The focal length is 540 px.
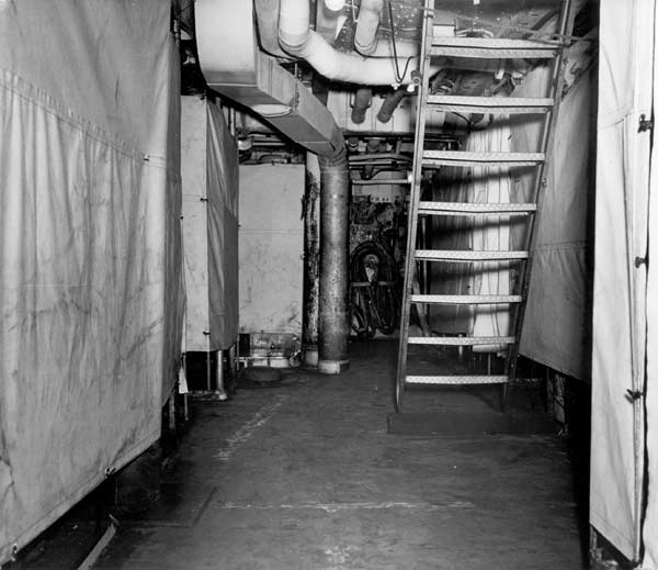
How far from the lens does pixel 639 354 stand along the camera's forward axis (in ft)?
4.42

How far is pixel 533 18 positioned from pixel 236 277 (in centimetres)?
337

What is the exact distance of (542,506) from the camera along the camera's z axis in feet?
8.27

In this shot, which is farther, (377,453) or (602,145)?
(377,453)

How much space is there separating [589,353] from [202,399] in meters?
3.04

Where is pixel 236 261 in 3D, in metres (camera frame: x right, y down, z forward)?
(-0.92, -0.23, 5.43)

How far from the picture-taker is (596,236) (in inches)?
63.2

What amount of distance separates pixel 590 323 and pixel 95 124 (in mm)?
2631

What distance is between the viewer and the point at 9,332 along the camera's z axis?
127 centimetres

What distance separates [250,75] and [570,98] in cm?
191

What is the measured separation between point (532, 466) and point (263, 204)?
4.24 m

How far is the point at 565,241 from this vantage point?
3.33 metres

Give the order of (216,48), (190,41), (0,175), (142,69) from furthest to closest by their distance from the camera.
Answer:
(190,41)
(216,48)
(142,69)
(0,175)

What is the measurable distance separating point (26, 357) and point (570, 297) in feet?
9.46

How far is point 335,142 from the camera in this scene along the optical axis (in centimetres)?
496

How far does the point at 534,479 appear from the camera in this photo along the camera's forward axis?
9.30ft

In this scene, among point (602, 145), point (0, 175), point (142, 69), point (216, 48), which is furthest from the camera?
point (216, 48)

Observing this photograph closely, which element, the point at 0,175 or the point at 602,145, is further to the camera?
the point at 602,145

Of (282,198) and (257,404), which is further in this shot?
(282,198)

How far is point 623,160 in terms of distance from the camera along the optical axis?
146 centimetres

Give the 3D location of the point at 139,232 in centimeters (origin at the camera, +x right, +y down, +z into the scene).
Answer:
(-78, -22, 225)

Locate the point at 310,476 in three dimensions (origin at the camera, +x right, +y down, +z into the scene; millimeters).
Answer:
(-97, 1025, 2920)

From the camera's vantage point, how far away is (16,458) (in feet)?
4.27
